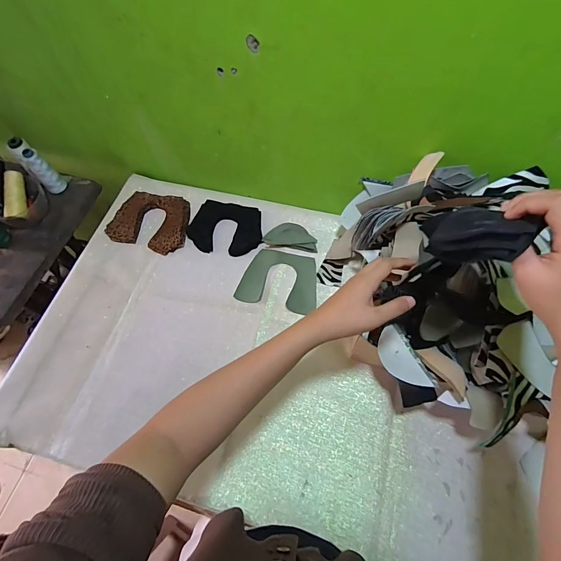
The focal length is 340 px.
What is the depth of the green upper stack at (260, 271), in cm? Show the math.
Edge pixels: (236, 287), (316, 305)
True span ≈ 16.5 cm
Span in pixels = √((316 - 236)² + (305 - 287)²) = 82 px
Depth = focal length · true span / span in pixels = 340 · 16.5 / 82 = 68.4 cm
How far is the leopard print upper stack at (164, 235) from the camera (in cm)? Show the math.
Edge pixels: (106, 225), (183, 246)
True span ≈ 17.8 cm
Span in pixels = √((183 - 106)² + (246 - 225)²) = 80 px
Depth = focal length · true span / span in pixels = 340 · 17.8 / 80 = 75.7 cm
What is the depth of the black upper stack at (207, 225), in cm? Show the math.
Edge pixels: (186, 232), (262, 232)
True span ≈ 16.7 cm
Span in pixels = 262 - 186 = 76 px
Depth = focal length · true span / span in pixels = 340 · 16.7 / 76 = 74.7 cm
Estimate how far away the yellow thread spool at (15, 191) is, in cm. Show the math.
Edge pixels: (16, 170), (15, 218)
True span ≈ 10.6 cm
Span in pixels = √((16 - 15)² + (218 - 170)²) = 48 px
Depth = focal length · true span / span in pixels = 340 · 10.6 / 48 = 75.1 cm
